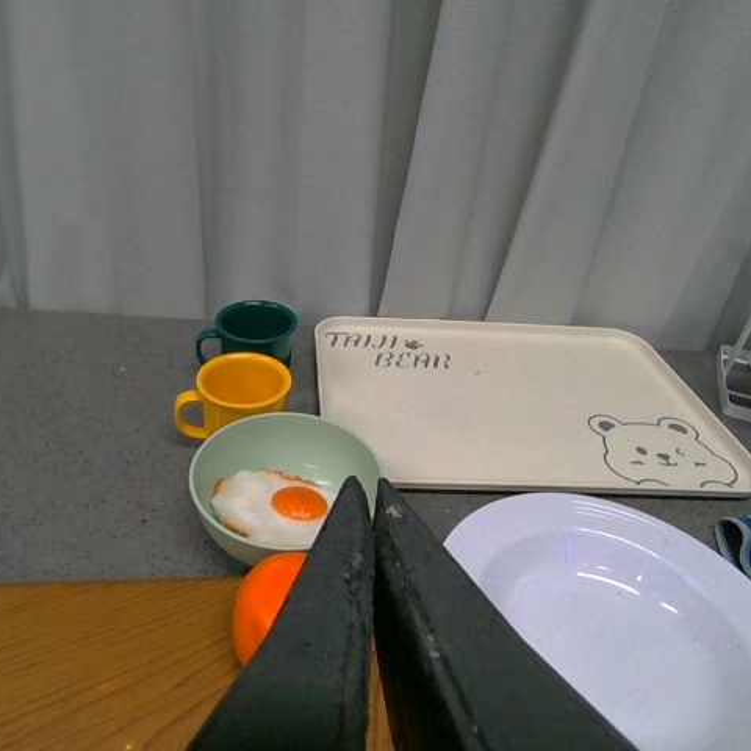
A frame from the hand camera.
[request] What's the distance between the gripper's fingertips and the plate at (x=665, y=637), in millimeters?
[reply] 396 millimeters.
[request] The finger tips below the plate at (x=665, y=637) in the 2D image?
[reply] No.
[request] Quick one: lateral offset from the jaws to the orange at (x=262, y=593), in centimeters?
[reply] 3.0 centimeters left.
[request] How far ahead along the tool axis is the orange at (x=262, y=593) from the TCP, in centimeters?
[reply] 14.9 centimeters.
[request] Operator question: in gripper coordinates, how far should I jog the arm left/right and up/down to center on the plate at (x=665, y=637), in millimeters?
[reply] 223 millimeters right, 271 millimeters down.
